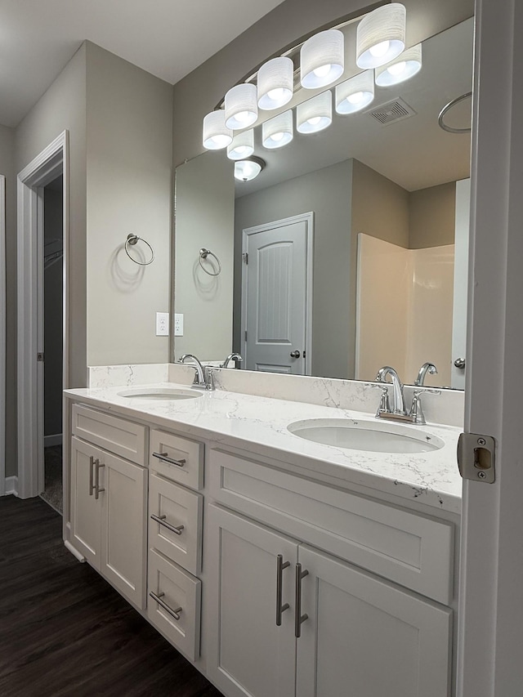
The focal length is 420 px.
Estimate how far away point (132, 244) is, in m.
2.219
